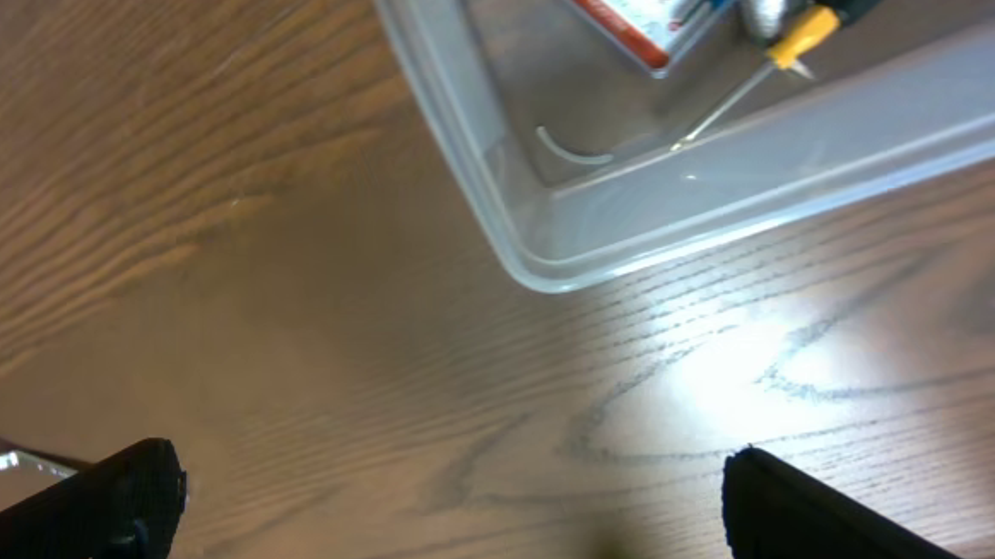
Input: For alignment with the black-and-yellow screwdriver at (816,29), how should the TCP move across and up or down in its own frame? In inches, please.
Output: The gripper should go 5.8 inches to the right and 2.5 inches up.
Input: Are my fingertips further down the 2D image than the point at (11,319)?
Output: Yes.
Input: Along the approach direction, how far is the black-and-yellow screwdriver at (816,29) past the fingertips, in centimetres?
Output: Approx. 17.5 centimetres.
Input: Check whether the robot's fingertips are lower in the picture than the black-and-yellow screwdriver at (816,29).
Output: Yes.
